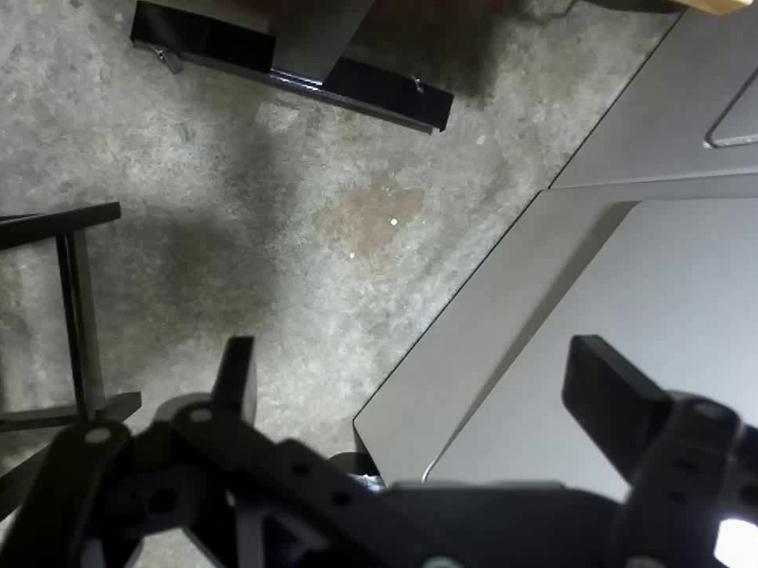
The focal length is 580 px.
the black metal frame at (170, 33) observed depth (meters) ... 1.078
